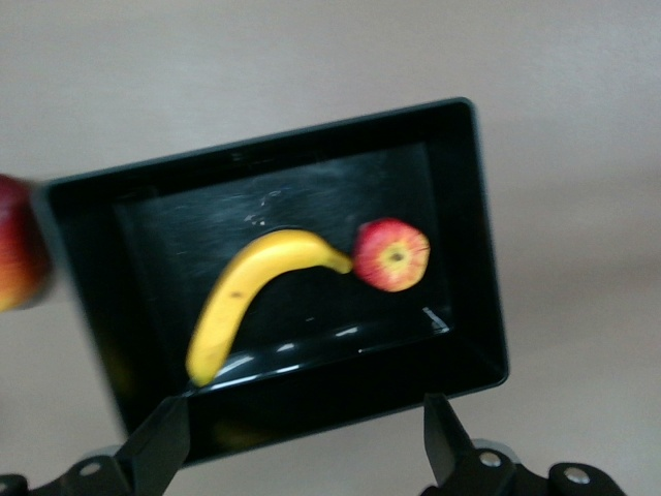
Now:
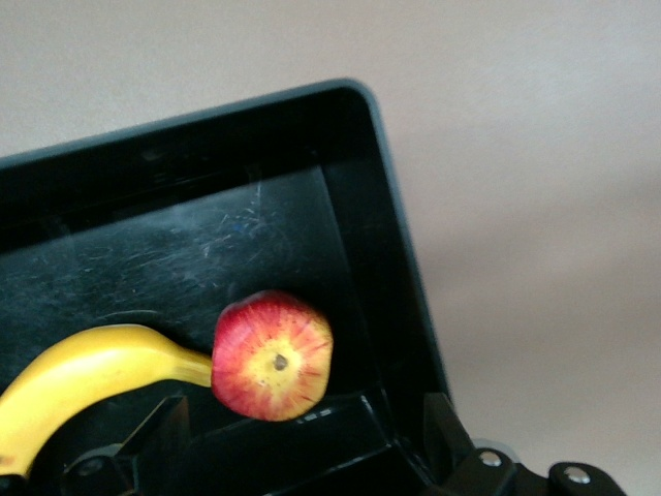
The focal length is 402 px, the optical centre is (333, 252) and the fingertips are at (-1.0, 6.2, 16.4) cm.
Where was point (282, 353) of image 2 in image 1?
[400, 251]
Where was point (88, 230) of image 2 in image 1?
[277, 171]
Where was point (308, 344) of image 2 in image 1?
[415, 247]
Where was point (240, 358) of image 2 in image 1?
[377, 250]
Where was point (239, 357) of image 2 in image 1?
[377, 249]
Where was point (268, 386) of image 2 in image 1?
[390, 269]
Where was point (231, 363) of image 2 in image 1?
[372, 252]
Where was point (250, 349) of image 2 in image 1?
[383, 246]
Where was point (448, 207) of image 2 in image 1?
[505, 176]
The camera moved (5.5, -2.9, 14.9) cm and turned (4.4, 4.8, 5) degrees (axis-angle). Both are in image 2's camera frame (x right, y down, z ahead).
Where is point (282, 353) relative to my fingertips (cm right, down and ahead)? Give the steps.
Match in image 1: (400, 251)
Lens distortion: small
Corrected for the turn = (400, 251) rotated by (-4.4, -4.8, -5) degrees = (367, 277)
Parallax in x = 367 − 282 = 85 px
Pixels from centre = 367 − 333 = 34 px
Depth = (focal length × move right − pixels from centre × move ahead) / parallax = (402 × 5.5 − 34 × 14.9) / 85 = (2211 − 506.6) / 85 = 1704.4 / 85 = 20.1 cm
Right of the camera = (x − centre x) × depth / focal length = (282 − 333) × 20.1 / 402 = -2.6 cm
Down from the camera = (y − centre y) × depth / focal length = (353 − 252) × 20.1 / 402 = 5.1 cm
From the fingertips = (right, down, depth) − fingertips = (-2.6, 5.1, 20.1) − (-1.0, 6.2, 16.4) = (-1.6, -1.1, 3.7) cm
If I closed now, would that point be between the fingertips? no
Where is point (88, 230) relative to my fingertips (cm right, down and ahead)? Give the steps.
Match in image 1: (277, 171)
Lens distortion: small
Corrected for the turn = (277, 171) rotated by (-4.4, -4.8, -5) degrees = (238, 208)
Parallax in x = 238 − 88 = 150 px
Pixels from centre = 238 − 333 = -95 px
Depth = (focal length × move right − pixels from centre × move ahead) / parallax = (402 × 5.5 − (-95) × 14.9) / 150 = (2211 − (-1415.5)) / 150 = 3626.5 / 150 = 24.2 cm
Right of the camera ≈ -15.0 cm
Down from the camera ≈ -1.3 cm
From the fingertips = (right, down, depth) − fingertips = (-15.0, -1.3, 24.2) − (-1.0, 6.2, 16.4) = (-14.0, -7.5, 7.8) cm
If I closed now, would that point be between the fingertips? no
